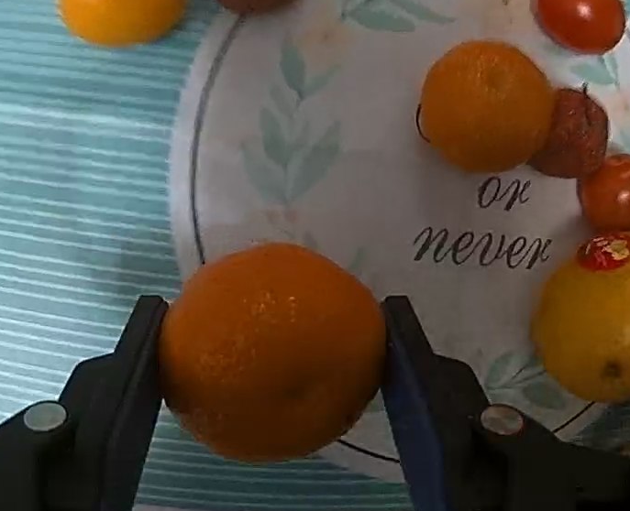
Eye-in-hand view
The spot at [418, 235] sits 178 millimetres from the camera.
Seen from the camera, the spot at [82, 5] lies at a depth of 129 millimetres.
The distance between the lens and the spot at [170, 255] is 161 millimetres.
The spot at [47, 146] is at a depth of 152 millimetres.
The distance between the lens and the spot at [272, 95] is 166 millimetres.
